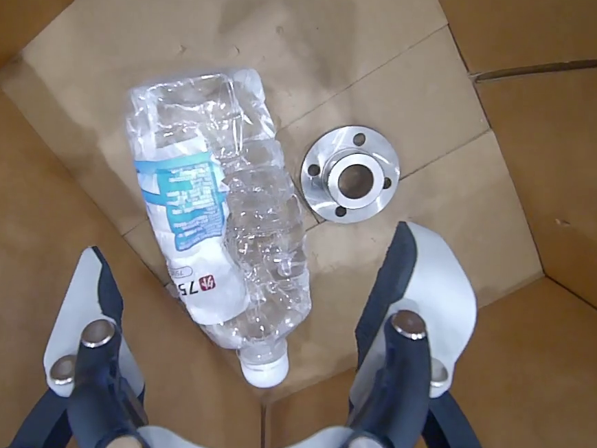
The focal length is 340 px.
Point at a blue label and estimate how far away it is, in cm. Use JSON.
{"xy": [192, 198], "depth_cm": 15.3}
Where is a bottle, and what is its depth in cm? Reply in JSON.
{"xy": [207, 153], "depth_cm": 15.0}
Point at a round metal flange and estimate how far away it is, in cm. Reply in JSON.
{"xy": [350, 171], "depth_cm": 19.2}
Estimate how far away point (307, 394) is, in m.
0.248
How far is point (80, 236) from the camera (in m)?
0.183
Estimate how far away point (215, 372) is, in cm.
23.0
